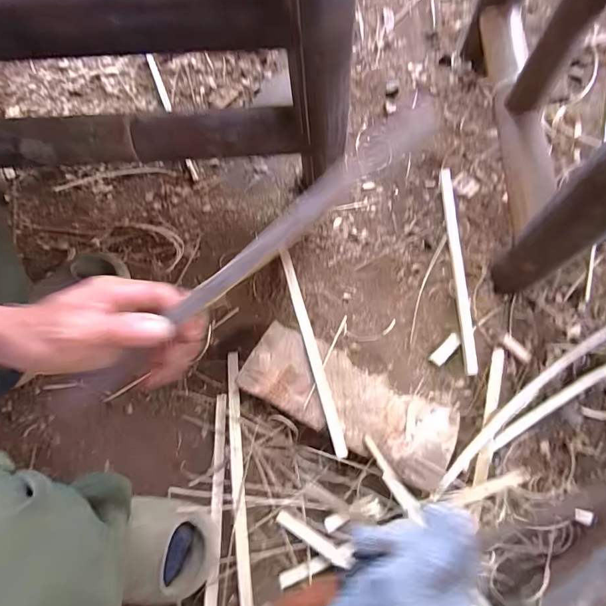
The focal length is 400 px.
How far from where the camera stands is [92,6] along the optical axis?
36.7cm

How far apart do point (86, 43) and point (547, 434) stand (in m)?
0.717

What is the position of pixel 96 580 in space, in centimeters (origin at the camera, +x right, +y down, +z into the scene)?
(-10.3, 13.9, 21.0)

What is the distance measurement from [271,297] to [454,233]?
314 mm

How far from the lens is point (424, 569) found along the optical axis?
0.250 m

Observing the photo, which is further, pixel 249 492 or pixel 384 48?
pixel 384 48

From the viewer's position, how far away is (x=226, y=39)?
0.393m

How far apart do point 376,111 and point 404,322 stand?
1.367 ft

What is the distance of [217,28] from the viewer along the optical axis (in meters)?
0.381

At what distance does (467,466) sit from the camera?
1.744ft

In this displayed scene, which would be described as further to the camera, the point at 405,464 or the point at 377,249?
the point at 377,249

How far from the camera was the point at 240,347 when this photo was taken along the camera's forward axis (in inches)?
23.39

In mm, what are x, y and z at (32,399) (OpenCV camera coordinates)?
(-384, 137, 598)

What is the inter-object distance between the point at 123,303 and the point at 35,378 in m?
0.416

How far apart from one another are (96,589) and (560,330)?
61.7 cm

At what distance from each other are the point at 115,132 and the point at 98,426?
0.403m

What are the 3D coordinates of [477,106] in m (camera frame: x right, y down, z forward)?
(0.325, -0.363, 0.713)

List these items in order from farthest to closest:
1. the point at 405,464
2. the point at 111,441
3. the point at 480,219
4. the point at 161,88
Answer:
the point at 161,88 → the point at 480,219 → the point at 111,441 → the point at 405,464

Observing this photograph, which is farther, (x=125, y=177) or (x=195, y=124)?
(x=125, y=177)

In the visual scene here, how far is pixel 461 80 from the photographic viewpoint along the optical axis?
0.717 meters

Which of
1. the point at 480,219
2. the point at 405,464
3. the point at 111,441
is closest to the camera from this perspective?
the point at 405,464

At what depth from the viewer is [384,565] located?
26.7cm

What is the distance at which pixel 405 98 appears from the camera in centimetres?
75.5
